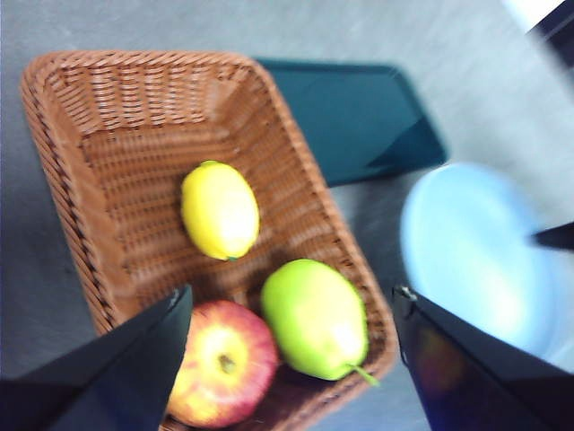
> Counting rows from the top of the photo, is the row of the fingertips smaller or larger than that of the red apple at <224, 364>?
Smaller.
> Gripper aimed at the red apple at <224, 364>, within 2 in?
No.
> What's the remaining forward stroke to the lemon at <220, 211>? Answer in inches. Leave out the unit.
6.3
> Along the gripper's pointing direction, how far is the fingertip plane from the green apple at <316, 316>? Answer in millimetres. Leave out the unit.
117
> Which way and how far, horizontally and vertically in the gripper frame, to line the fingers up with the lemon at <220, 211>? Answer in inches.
left 2.1 and down 1.1
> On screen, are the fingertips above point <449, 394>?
Yes.
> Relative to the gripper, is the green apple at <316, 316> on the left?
No.
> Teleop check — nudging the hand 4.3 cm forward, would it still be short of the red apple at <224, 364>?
Yes.
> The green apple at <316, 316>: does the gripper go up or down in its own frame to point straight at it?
down
